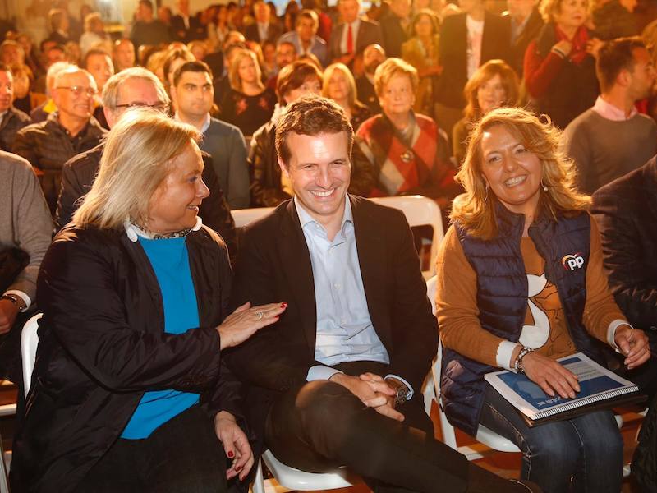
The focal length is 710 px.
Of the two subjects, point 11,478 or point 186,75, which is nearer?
point 11,478

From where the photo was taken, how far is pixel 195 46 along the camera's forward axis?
7.55 m

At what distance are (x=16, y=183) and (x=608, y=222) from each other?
226 centimetres

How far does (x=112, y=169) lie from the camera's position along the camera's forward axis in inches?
78.5

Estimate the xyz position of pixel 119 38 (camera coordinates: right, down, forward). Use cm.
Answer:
(-247, -246, 836)

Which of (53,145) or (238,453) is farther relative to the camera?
(53,145)

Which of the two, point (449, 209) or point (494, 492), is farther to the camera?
point (449, 209)

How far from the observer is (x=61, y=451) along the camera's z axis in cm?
181

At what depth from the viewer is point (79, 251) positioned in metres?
1.89

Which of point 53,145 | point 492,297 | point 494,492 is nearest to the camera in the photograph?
point 494,492

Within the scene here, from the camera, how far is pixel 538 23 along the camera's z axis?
18.3 ft

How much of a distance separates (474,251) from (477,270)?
0.20ft

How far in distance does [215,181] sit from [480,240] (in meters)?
1.33

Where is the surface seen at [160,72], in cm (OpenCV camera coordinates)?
(-135, -140, 568)

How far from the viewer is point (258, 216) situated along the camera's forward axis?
3112mm

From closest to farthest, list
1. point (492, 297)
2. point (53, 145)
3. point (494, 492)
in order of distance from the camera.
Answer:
1. point (494, 492)
2. point (492, 297)
3. point (53, 145)

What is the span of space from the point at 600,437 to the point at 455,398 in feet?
1.47

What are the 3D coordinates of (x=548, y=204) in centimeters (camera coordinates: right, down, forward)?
(75, -14, 240)

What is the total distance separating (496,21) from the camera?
18.9 ft

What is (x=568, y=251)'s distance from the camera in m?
2.33

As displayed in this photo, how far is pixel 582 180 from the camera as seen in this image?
165 inches

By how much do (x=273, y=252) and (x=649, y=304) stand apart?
129 centimetres

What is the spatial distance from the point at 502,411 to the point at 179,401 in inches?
38.4
